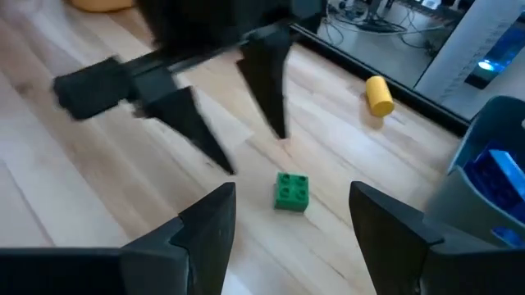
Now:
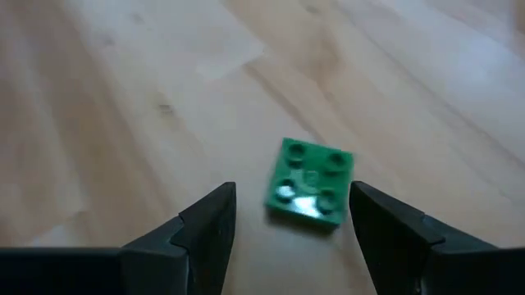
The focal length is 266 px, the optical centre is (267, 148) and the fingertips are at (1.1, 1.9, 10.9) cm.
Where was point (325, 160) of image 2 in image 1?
[297, 179]
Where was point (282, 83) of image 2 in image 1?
[266, 149]
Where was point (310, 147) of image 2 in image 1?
[291, 175]
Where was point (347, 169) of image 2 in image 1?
[306, 182]
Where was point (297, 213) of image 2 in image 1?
[292, 202]
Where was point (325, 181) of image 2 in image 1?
[299, 187]
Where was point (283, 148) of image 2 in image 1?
[279, 176]
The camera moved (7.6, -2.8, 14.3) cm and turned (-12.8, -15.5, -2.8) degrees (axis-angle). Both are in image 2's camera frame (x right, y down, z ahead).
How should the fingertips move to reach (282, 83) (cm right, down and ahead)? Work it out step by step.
In image 1: (266, 149)
Lens distortion: small
Without the rotation = (266, 149) rotated by (12.8, 15.5, 2.8) degrees = (342, 89)
Disparity in x = 342 - 282 = 60 px
Pixels from centre = 342 - 267 = 75 px
Depth = (focal length * move right - pixels from centre * move ahead) / disparity = (266 * 7.6 - 75 * 14.3) / 60 = (2021.6 - 1072.5) / 60 = 949.1 / 60 = 15.8 cm
Right of the camera = (x - centre x) * depth / focal length = (282 - 267) * 15.8 / 266 = 0.9 cm
Down from the camera = (y - centre y) * depth / focal length = (83 - 148) * 15.8 / 266 = -3.9 cm
Offset = (right, down, depth) - fingertips = (0.9, -3.9, 15.8) - (1.1, 1.9, 10.9) = (-0.2, -5.8, 4.9) cm
If I closed now, would that point be between the fingertips? no
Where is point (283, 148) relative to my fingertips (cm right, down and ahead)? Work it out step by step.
In image 1: (279, 176)
Lens distortion: small
Without the rotation = (279, 176) rotated by (12.8, 15.5, 2.8) degrees = (354, 118)
Disparity in x = 354 - 283 = 71 px
Pixels from centre = 354 - 267 = 87 px
Depth = (focal length * move right - pixels from centre * move ahead) / disparity = (266 * 7.6 - 87 * 14.3) / 71 = (2021.6 - 1244.1) / 71 = 777.5 / 71 = 11.0 cm
Right of the camera = (x - centre x) * depth / focal length = (283 - 267) * 11.0 / 266 = 0.7 cm
Down from the camera = (y - centre y) * depth / focal length = (148 - 148) * 11.0 / 266 = 0.0 cm
Offset = (right, down, depth) - fingertips = (0.7, 0.0, 11.0) - (1.1, 1.9, 10.9) = (-0.4, -1.9, 0.1) cm
If I closed now, would that point be between the fingertips? maybe
